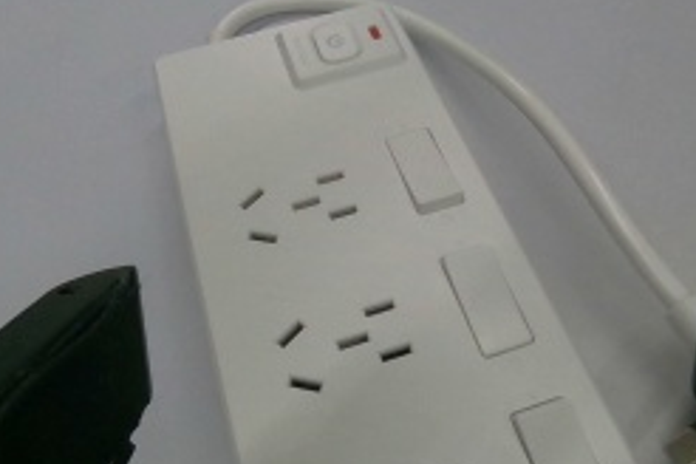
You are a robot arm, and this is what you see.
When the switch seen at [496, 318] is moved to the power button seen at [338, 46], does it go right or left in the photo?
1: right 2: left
2
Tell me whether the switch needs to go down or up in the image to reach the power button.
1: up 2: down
1
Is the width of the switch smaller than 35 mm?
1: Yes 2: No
1
